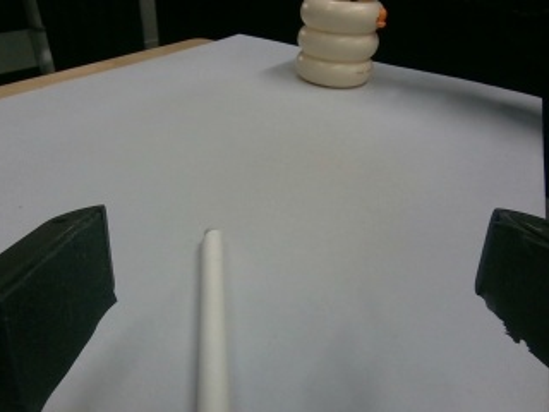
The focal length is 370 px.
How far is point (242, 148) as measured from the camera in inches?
13.21

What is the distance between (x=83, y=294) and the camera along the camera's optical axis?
0.260ft

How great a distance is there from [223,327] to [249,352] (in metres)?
0.02

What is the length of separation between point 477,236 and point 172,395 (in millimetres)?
219

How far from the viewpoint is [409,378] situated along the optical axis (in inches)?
6.66

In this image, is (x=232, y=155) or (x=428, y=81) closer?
(x=232, y=155)

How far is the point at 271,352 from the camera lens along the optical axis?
0.567 ft

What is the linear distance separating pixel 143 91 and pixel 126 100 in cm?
3.0

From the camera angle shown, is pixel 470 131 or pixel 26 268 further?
pixel 470 131

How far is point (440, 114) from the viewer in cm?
44.1

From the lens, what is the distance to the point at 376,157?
1.120 feet

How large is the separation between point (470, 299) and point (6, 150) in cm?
35.9

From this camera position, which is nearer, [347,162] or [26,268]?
[26,268]

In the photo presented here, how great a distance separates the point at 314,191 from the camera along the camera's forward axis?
28.8 centimetres

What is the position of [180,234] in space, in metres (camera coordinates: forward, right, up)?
(0.234, -0.059, -0.018)

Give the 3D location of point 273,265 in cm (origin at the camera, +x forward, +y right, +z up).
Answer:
(22.0, -0.1, -3.5)

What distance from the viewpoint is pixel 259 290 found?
20.3 cm
